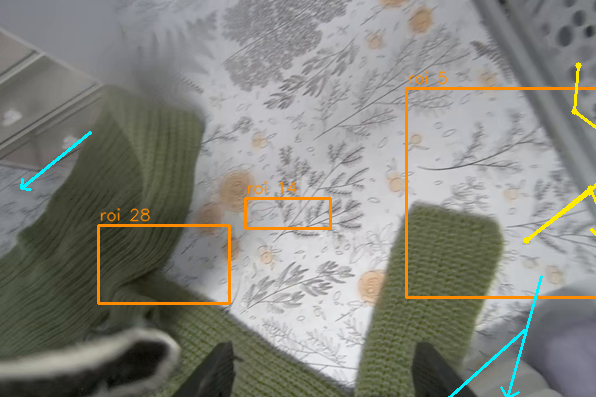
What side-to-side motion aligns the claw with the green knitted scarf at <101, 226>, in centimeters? left by 24.8
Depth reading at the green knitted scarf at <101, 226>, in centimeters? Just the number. 30.8
